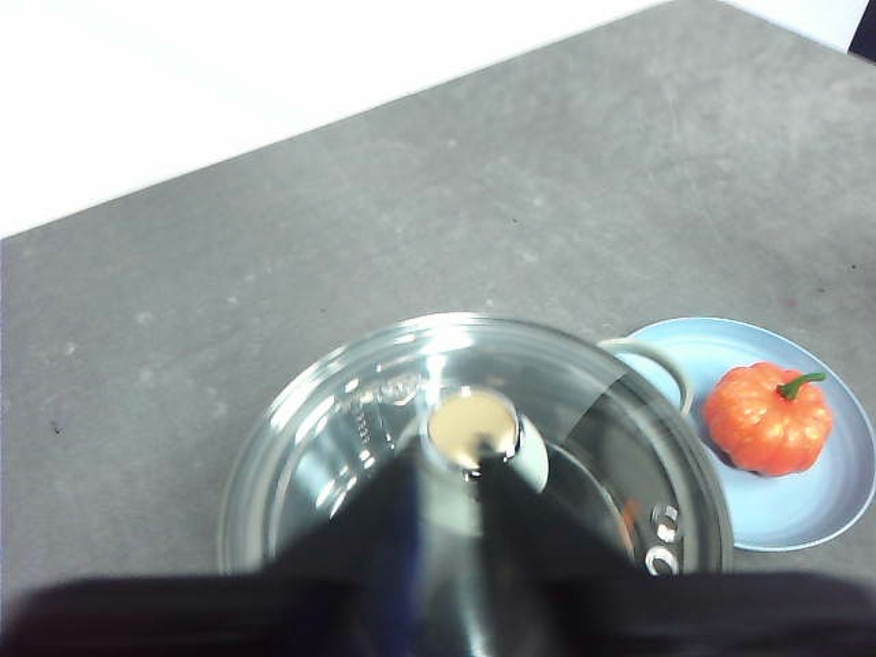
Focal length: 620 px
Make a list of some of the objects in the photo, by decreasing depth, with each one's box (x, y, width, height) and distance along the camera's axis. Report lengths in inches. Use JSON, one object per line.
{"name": "blue plate", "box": [621, 318, 255, 234], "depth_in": 17.2}
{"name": "orange pumpkin", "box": [704, 363, 128, 113], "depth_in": 16.6}
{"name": "cooking pot", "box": [218, 313, 514, 341], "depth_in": 14.1}

